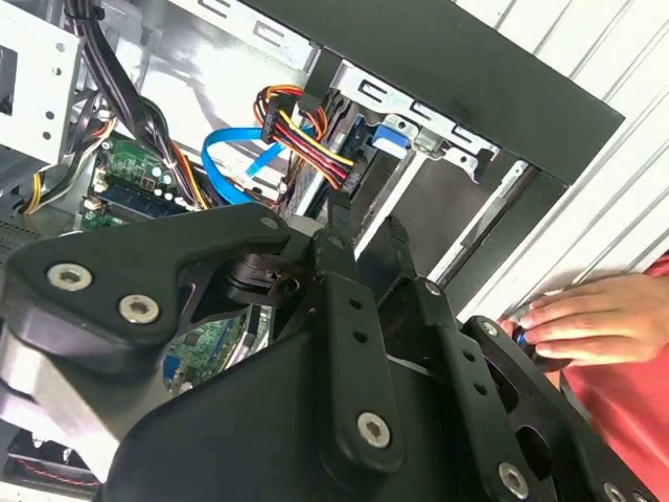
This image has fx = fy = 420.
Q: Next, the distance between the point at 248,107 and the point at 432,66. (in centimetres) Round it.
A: 21 centimetres.
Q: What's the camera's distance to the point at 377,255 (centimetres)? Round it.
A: 15 centimetres.
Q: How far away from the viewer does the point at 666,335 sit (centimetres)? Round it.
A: 41 centimetres.
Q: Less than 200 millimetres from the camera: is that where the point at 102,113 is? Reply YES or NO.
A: NO.
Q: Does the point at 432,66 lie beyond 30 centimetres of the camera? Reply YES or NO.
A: NO.
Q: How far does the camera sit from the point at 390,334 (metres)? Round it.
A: 0.12 metres.
